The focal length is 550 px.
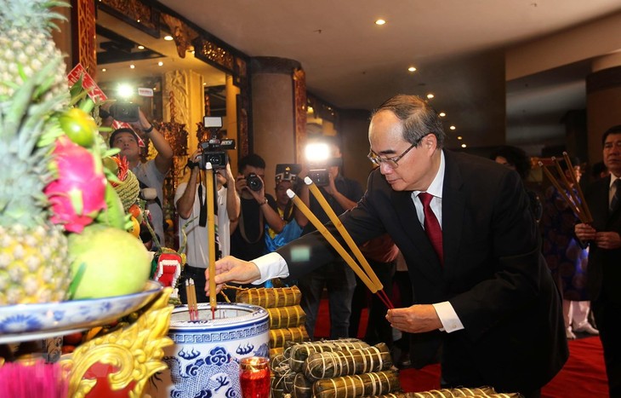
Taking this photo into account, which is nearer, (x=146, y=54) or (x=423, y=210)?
(x=423, y=210)

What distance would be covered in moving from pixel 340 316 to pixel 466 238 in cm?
228

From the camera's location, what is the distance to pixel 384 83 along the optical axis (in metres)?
9.05

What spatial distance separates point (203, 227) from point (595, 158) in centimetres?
549

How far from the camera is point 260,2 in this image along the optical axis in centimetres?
535

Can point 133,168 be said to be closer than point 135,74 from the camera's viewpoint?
Yes

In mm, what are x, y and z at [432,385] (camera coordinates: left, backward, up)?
(-726, -3295, -1107)

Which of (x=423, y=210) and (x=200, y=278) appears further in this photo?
(x=200, y=278)

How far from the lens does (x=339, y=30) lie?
6.32 meters

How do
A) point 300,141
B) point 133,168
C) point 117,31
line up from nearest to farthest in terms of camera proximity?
1. point 133,168
2. point 117,31
3. point 300,141

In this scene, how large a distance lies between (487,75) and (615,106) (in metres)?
2.40

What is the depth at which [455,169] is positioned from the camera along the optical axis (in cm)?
165

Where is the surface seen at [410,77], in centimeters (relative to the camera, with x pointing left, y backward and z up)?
(-156, -867, 189)

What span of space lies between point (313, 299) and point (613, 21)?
5.03m

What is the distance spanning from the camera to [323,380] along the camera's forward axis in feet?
3.25

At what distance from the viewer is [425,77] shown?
862 cm

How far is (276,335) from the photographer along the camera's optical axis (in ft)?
4.69

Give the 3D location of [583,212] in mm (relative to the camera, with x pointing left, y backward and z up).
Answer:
(-1455, -2959, -73)

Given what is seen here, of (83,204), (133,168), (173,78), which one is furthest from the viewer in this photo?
(173,78)

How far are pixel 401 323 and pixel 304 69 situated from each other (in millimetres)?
6922

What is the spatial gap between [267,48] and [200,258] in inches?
168

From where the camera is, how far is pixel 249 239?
3604mm

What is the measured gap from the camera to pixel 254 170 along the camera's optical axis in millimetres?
3865
